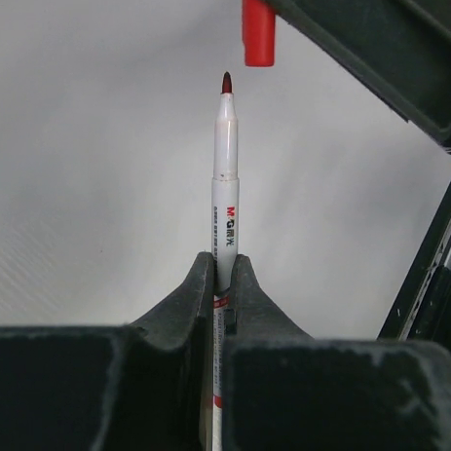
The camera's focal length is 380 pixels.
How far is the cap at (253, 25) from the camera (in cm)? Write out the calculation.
Physical size ≈ 1.1 cm
Opposite edges: (242, 25), (275, 25)
Size in pixels = 275 - 242 = 33 px
Depth = focal length × physical size / size in pixels = 380 × 1.1 / 33 = 12.7 cm
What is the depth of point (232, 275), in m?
0.119
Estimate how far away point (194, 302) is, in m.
0.096
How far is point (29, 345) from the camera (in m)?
0.033
